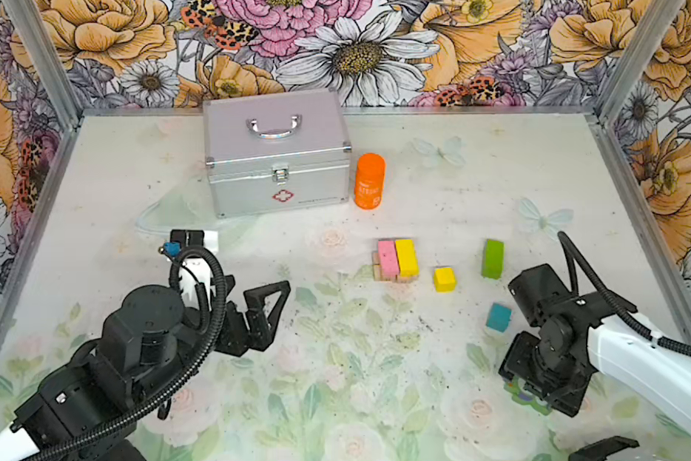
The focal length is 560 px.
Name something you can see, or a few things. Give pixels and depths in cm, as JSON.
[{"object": "silver aluminium case", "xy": [274, 152], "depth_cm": 98.0}]
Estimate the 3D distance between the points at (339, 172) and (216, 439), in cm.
46.8
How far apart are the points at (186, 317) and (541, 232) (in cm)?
70.7
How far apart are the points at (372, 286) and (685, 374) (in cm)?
52.1
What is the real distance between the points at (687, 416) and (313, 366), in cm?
51.9
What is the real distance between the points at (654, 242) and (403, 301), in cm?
52.8
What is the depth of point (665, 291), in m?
0.984
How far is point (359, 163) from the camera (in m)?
1.017
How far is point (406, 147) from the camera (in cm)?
117.5
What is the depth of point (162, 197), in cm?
109.4
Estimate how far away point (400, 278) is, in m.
0.950
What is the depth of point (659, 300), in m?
0.967
